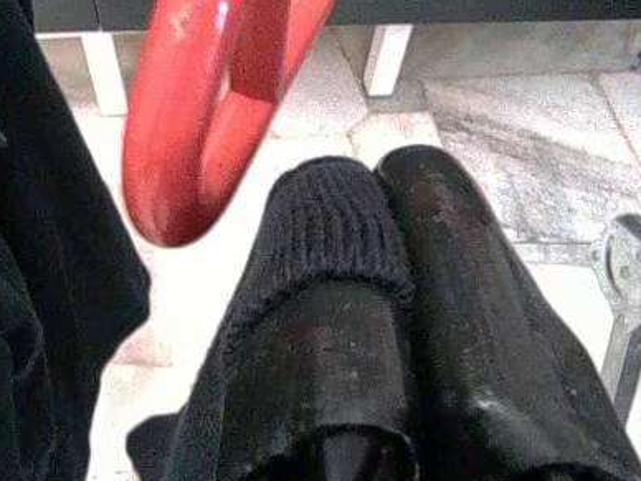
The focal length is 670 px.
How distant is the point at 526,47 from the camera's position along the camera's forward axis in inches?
43.34

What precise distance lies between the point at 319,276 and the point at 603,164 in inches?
39.87

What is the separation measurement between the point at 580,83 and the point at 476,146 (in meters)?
0.228

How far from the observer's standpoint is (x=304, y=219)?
0.070 metres

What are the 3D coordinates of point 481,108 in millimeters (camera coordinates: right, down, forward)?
(240, -198, 1022)

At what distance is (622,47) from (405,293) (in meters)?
1.205

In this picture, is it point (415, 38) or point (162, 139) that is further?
point (415, 38)

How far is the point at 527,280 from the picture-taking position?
0.070 metres

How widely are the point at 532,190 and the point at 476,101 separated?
170 millimetres

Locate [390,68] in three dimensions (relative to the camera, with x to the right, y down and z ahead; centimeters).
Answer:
(10.0, -24.7, 97.0)

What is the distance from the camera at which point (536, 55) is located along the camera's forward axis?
109.4cm

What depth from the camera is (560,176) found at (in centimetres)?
96.8

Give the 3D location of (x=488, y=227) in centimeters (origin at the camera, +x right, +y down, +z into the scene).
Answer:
(1.8, -0.2, 7.4)

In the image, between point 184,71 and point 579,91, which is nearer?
point 184,71

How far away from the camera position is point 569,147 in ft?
3.272

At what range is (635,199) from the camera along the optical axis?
95.9cm

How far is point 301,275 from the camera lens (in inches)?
2.50

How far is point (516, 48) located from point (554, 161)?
226 millimetres

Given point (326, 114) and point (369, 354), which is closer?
point (369, 354)

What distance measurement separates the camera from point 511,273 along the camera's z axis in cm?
6.9
